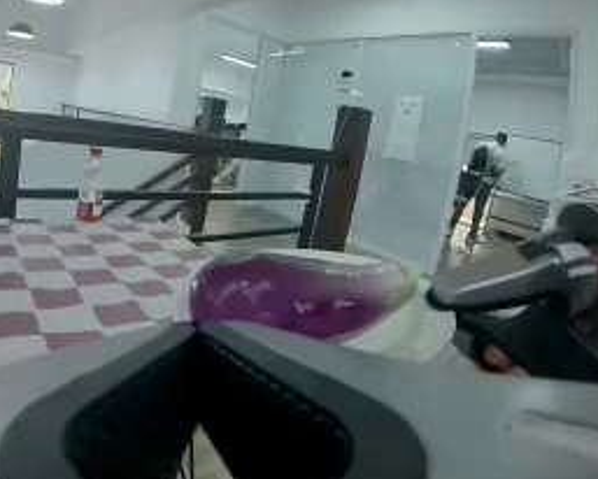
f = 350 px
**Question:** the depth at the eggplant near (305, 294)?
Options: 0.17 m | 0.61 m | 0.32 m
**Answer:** 0.17 m

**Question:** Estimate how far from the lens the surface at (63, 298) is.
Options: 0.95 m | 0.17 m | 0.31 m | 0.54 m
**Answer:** 0.54 m

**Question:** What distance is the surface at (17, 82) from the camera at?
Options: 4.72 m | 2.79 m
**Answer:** 4.72 m

